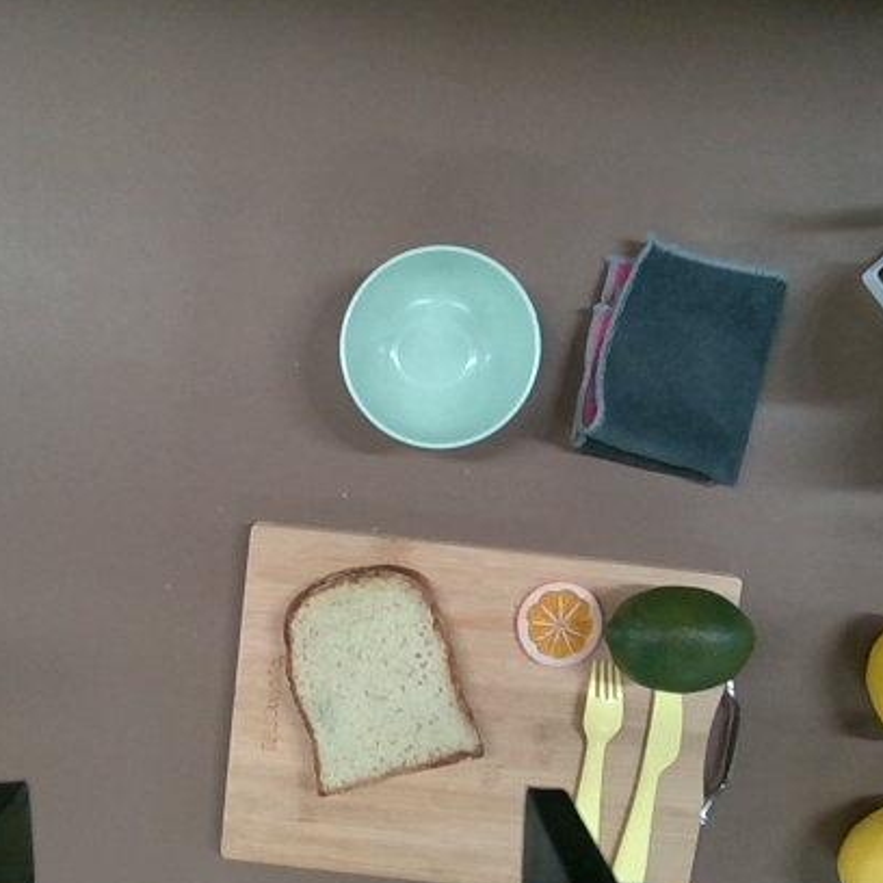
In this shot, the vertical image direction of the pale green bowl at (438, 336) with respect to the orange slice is up.
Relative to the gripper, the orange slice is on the right.
